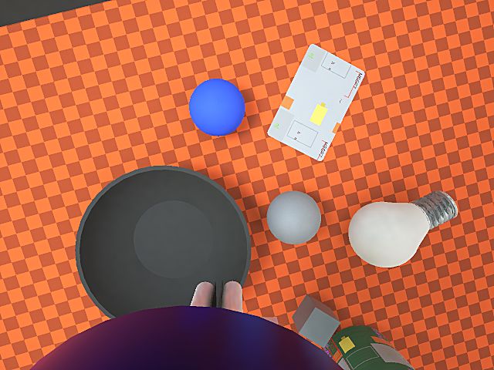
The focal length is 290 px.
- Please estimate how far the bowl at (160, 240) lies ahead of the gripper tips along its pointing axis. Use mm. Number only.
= 106
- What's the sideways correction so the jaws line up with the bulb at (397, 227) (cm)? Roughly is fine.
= 12 to the right
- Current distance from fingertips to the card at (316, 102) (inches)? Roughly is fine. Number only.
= 7
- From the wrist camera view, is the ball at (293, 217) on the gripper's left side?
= No.
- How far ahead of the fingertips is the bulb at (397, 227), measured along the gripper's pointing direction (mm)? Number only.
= 67
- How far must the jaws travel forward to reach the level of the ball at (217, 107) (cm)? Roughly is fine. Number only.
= 7
